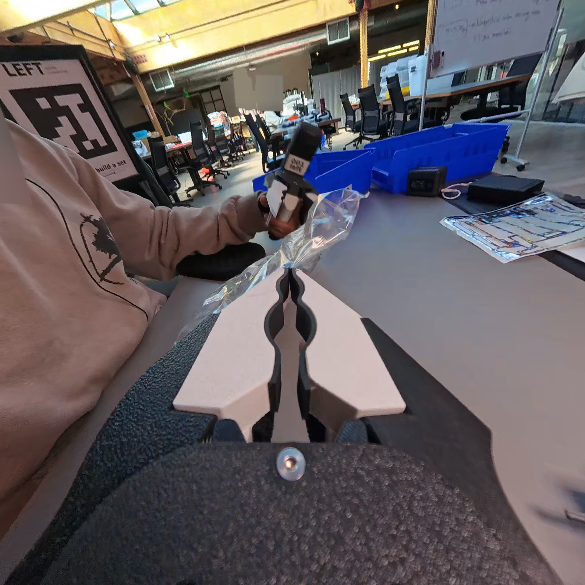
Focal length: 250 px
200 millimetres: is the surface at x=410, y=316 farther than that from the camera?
yes
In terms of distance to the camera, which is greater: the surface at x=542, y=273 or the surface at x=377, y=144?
the surface at x=377, y=144
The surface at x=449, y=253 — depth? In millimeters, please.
383 millimetres
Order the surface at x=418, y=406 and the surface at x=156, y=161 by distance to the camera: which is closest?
the surface at x=418, y=406
